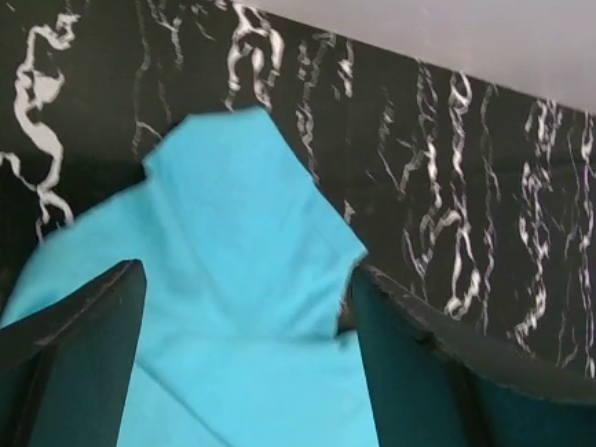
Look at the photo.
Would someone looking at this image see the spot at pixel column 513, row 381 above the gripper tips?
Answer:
No.
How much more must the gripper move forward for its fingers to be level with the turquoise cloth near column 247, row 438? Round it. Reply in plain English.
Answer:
The approach-axis offset between the TCP and the turquoise cloth near column 247, row 438 is 1 inch.
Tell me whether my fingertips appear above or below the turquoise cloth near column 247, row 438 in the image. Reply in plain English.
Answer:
In the image, the fingertips are above the turquoise cloth near column 247, row 438.
